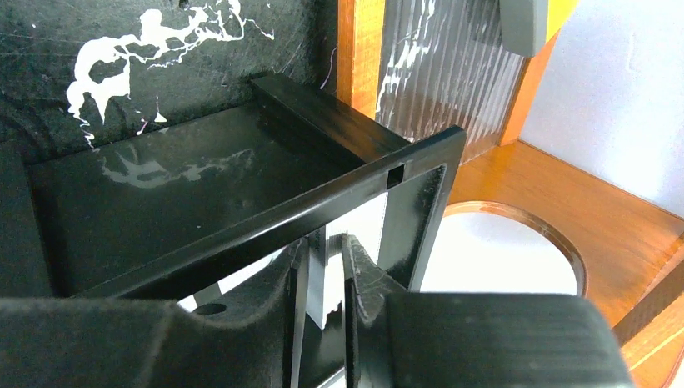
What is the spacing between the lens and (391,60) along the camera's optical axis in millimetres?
184

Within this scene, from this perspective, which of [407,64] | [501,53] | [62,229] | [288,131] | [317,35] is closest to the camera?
[62,229]

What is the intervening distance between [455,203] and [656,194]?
0.139 metres

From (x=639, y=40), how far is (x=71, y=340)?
12.81 inches

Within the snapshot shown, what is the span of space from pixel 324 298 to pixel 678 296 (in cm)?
12.8

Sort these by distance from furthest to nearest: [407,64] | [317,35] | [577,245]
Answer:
[577,245] → [407,64] → [317,35]

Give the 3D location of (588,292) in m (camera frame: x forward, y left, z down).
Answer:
(0.189, -0.131, 0.052)

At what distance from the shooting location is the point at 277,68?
0.496 ft

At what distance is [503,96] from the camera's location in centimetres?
27.0

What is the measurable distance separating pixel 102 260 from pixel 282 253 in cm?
4.8

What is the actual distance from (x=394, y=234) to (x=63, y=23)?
132 mm

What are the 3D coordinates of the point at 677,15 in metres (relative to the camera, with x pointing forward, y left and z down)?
(0.223, -0.208, -0.110)

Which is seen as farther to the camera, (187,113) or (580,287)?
(580,287)

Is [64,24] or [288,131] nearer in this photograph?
[64,24]

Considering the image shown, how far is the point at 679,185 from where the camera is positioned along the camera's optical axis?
23.4cm

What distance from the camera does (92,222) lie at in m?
0.097

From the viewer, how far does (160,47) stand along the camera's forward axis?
0.119m

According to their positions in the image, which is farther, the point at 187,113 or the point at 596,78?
the point at 596,78

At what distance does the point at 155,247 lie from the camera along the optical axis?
0.305 ft

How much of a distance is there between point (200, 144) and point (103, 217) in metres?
0.039

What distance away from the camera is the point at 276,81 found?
148 millimetres

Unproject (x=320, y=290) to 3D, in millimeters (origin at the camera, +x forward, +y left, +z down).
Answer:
(155, 9, 42)

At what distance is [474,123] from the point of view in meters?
0.270
